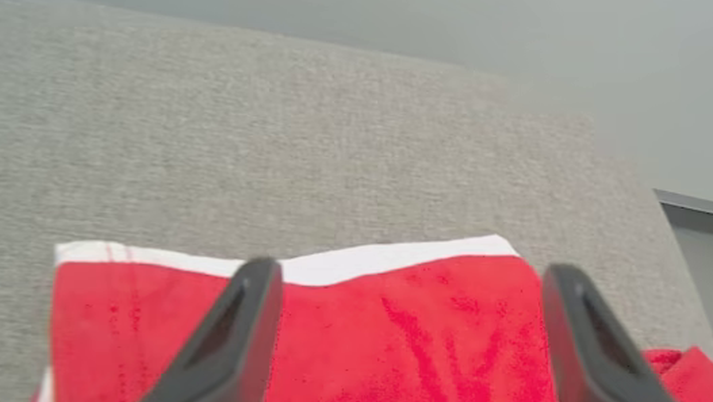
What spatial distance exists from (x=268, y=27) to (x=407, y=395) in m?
0.500

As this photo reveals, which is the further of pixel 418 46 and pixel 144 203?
pixel 418 46

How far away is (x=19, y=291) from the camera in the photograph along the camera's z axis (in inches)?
8.37

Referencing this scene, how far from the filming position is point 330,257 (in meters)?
0.201

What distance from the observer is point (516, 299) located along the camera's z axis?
0.200m

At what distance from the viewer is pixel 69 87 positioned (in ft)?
0.922

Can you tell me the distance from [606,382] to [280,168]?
8.18 inches

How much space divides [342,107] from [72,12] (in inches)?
5.27

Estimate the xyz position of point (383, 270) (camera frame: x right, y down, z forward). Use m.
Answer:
(0.008, 0.020, 0.198)

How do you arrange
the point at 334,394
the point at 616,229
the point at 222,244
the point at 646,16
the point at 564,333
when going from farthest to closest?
the point at 646,16 → the point at 616,229 → the point at 222,244 → the point at 334,394 → the point at 564,333

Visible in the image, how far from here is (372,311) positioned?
0.187 m

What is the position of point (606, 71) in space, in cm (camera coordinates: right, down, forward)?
(24.6, -12.9, 64.1)

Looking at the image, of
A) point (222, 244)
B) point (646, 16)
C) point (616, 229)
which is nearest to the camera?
point (222, 244)

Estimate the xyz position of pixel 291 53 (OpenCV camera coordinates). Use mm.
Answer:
(-32, -74, 340)

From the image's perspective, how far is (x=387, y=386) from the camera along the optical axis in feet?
0.578

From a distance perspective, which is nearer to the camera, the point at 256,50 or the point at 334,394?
the point at 334,394

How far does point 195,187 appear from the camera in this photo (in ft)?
0.841

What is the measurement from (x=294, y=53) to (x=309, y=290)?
7.16 inches

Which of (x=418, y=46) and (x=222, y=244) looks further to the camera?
(x=418, y=46)

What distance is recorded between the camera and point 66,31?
0.309 m

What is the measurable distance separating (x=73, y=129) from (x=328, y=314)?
5.52 inches

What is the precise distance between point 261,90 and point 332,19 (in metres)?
0.324

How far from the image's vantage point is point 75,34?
1.012ft
